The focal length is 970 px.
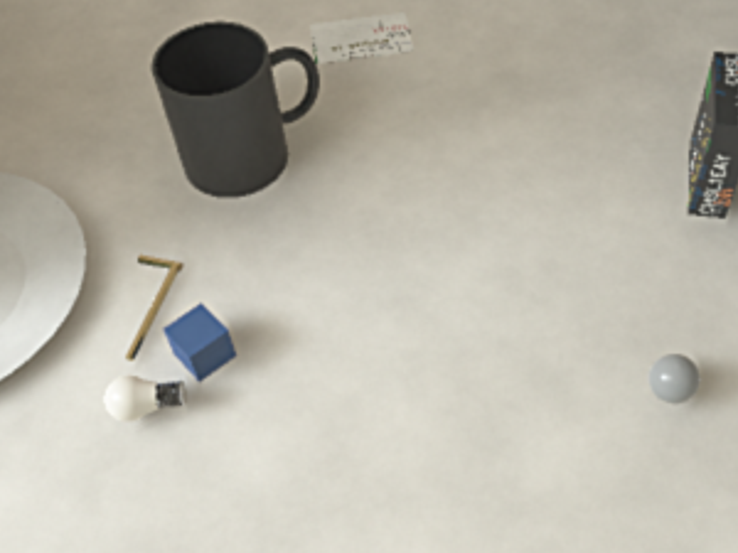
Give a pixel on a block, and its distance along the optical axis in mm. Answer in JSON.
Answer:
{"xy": [200, 342], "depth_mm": 639}

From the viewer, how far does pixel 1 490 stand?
2.029ft

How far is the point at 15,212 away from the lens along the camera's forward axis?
0.751 m

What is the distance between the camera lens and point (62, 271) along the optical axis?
709mm

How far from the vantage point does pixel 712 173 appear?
0.677 m

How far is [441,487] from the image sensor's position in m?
0.597

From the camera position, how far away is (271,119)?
28.61 inches

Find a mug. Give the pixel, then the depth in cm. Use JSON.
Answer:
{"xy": [237, 124], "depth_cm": 70.2}

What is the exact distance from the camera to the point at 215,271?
0.715 metres

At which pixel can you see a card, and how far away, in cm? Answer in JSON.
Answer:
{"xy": [360, 38], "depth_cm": 86.4}

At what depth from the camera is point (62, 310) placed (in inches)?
26.95
